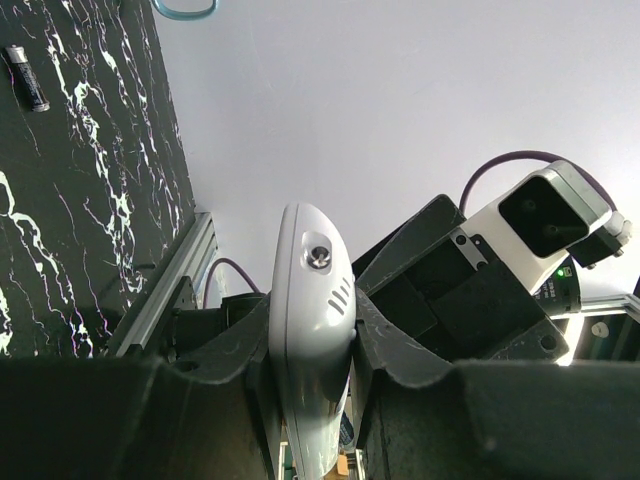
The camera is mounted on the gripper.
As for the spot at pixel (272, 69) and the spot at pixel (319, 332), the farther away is the spot at pixel (272, 69).
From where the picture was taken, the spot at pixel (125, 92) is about 434 millimeters away.
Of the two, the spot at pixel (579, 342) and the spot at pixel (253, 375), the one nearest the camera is the spot at pixel (253, 375).
